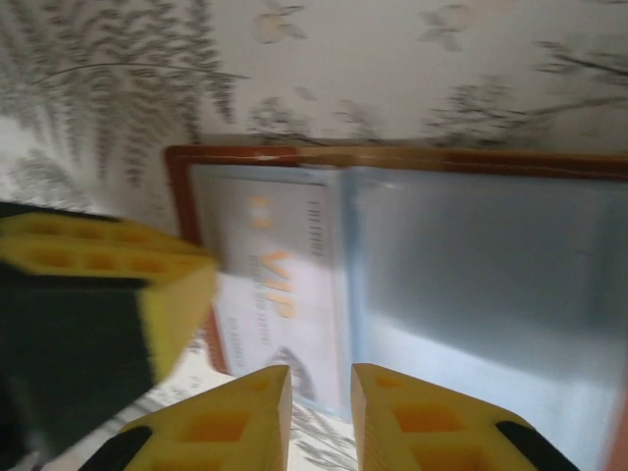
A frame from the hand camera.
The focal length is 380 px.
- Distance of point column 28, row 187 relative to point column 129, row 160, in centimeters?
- About 9.4cm, straight-line.
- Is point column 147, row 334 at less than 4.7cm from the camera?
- nope
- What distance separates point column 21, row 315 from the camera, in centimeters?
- I'd estimate 8.4cm.
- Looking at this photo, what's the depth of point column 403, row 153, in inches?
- Close to 4.1in.
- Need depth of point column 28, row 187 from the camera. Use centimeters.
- Roughly 21.1cm.
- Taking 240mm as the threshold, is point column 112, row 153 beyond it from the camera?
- nope
